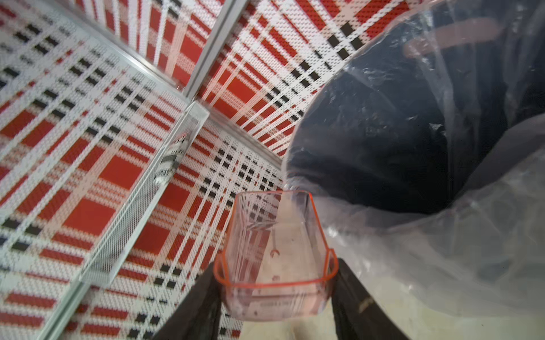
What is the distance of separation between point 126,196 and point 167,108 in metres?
0.275

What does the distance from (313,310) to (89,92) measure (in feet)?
2.304

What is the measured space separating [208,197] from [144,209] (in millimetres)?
188

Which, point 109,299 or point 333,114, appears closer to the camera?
point 333,114

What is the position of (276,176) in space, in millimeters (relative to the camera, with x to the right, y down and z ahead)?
(7, 39, 828)

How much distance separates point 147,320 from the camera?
1.593ft

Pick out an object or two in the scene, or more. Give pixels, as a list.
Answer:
- clear tray (274, 250)

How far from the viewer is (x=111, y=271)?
1.452 ft

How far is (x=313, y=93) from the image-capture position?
1.687 ft

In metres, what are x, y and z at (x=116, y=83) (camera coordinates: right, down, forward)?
(-0.453, -0.223, 0.543)

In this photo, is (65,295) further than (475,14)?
Yes

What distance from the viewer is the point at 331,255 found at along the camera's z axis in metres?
0.095

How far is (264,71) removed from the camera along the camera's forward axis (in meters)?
0.494

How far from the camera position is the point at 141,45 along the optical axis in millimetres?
540

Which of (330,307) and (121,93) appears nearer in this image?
(330,307)

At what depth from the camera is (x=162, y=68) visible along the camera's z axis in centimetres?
59.2

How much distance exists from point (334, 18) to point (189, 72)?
1.383ft

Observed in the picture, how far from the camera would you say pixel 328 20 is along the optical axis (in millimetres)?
361
